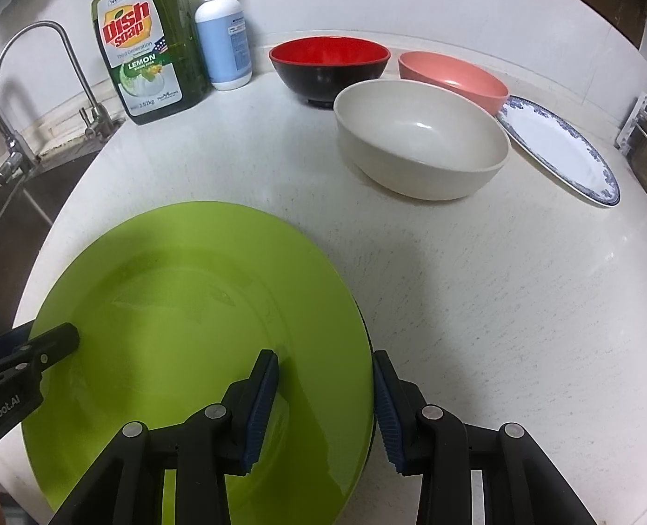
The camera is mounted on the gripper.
Guess how far the counter at [481, 287] is from the lens. Reply in plain English.
I'd say 0.155m.
Guess how far point [154, 444] is from the lens. Reply in plain English.
I'd say 0.061m.
Guess how far point [106, 220] is from the lens. Reply in plain English.
I'd say 0.195m.
